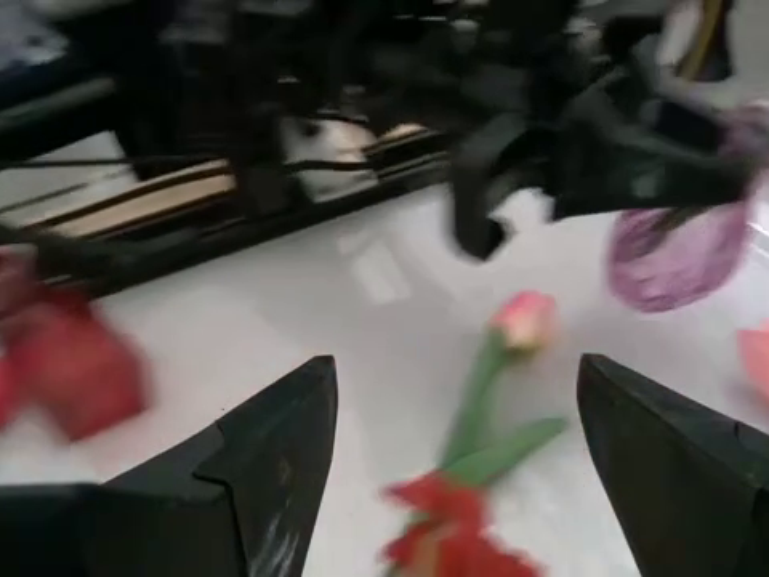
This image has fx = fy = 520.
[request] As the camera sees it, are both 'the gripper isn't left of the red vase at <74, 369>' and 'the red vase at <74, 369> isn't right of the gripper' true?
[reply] Yes
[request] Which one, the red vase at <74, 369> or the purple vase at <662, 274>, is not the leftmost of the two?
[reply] The purple vase
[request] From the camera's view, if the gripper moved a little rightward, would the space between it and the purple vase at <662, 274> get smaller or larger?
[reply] Smaller
